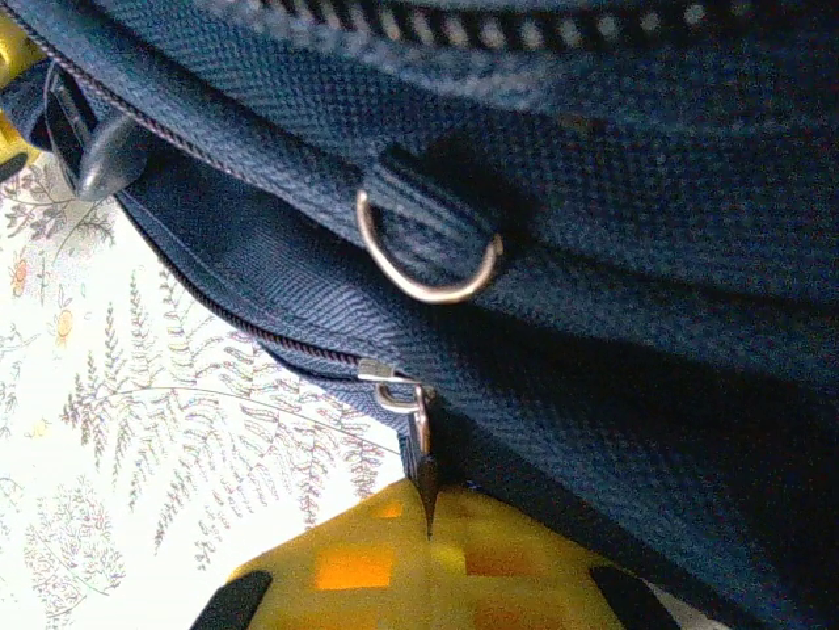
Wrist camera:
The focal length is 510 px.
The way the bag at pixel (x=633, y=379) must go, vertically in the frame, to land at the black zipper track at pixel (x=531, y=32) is up.
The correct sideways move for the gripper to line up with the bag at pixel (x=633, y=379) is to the right.
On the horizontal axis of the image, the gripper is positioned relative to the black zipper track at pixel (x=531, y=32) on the left.
